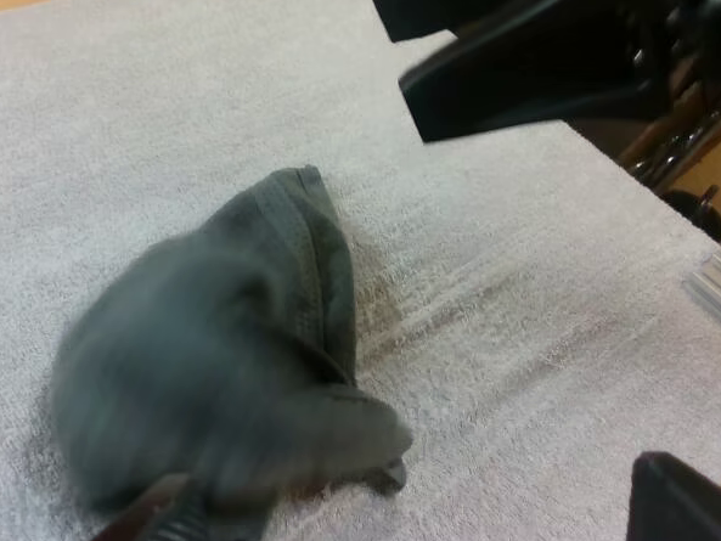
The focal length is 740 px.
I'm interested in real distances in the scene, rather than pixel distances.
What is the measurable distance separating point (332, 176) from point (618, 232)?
0.227 m

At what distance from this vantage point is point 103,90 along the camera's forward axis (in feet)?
1.704

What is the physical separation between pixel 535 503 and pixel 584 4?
10.94 inches

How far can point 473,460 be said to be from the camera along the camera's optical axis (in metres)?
0.398

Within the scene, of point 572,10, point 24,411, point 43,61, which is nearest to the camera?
point 572,10

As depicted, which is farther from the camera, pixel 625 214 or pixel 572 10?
pixel 625 214

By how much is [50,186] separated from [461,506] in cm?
30.0

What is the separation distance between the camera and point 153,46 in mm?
567

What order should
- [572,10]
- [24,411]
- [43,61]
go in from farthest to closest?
[43,61] > [24,411] > [572,10]

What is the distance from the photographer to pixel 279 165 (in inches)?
20.33

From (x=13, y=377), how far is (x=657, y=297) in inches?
16.29

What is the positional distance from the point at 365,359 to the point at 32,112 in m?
0.269

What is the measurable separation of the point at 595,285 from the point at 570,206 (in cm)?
8.4

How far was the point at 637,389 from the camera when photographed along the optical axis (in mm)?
462

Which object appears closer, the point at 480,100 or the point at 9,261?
the point at 480,100

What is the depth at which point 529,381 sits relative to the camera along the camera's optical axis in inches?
17.48

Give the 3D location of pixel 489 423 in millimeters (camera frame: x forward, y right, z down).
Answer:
(416, 73, 87)

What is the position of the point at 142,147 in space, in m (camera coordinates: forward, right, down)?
(0.493, -0.142, -0.080)

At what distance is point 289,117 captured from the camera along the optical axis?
0.558 metres

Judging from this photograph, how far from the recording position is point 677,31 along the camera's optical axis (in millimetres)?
188

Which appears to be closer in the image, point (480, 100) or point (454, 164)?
point (480, 100)

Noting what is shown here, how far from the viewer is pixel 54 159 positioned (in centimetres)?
46.4

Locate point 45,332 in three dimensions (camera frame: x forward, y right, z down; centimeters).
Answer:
(38.4, -16.0, 3.2)
